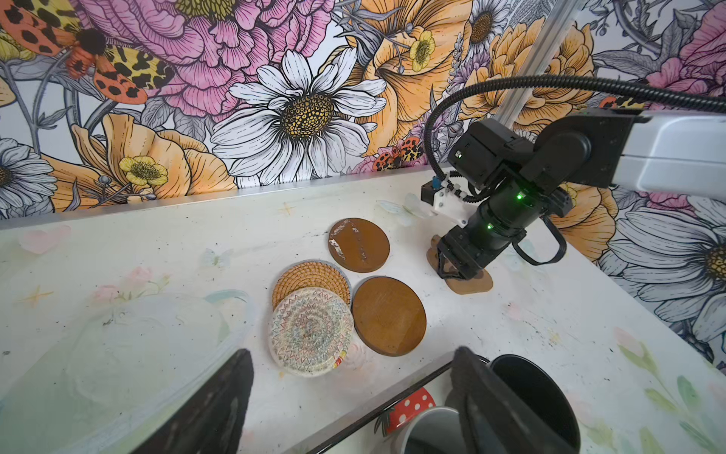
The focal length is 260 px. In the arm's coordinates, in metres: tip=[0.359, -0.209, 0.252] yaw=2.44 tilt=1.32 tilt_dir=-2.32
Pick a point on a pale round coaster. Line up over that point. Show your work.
Pale round coaster: pixel (310, 330)
Spot straight below the gripper: below the picture
Gap right in the picture ≈ -0.013 m
Gap up in the picture ≈ 0.119 m
Picture right, in the arm's axes = (cos(yaw), sin(yaw)) = (cos(2.44), sin(2.44)) = (-0.764, 0.645)
Picture up, in the arm's axes = (-sin(yaw), cos(yaw)) = (-0.645, -0.764)
Move = gap right × picture right + gap up × picture up = -0.013 × (-0.764, 0.645) + 0.119 × (-0.645, -0.764) = (-0.067, -0.099) m
Target = tip + move = (0.359, -0.209) + (-0.067, -0.099) = (0.292, -0.308) m
Distance to move = √((-0.067)² + (-0.099)²) = 0.120 m
Lined up before the move (within 0.02 m)? 0.120 ≥ 0.02, so no
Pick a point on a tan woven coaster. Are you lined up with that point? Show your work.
Tan woven coaster: pixel (310, 279)
Spot straight below the gripper: below the picture
Gap right in the picture ≈ -0.021 m
Gap up in the picture ≈ 0.193 m
Picture right, in the arm's axes = (cos(yaw), sin(yaw)) = (cos(2.44), sin(2.44)) = (-0.764, 0.645)
Picture up, in the arm's axes = (-sin(yaw), cos(yaw)) = (-0.645, -0.764)
Move = gap right × picture right + gap up × picture up = -0.021 × (-0.764, 0.645) + 0.193 × (-0.645, -0.764) = (-0.108, -0.161) m
Target = tip + move = (0.359, -0.209) + (-0.108, -0.161) = (0.251, -0.370) m
Distance to move = √((-0.108)² + (-0.161)²) = 0.194 m
Lined up (within 0.02 m)? 0.194 ≥ 0.02, so no
